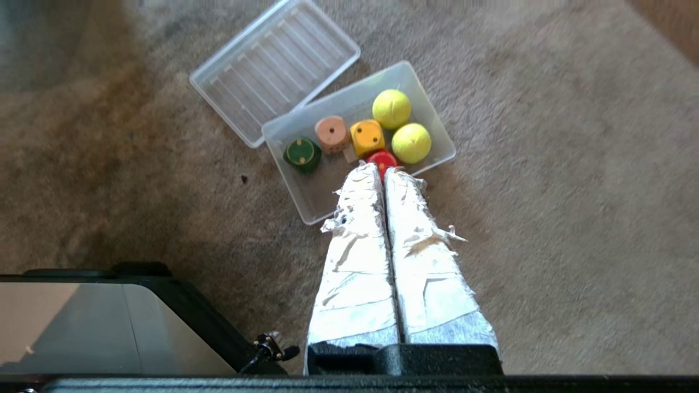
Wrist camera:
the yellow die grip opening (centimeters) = 5.2
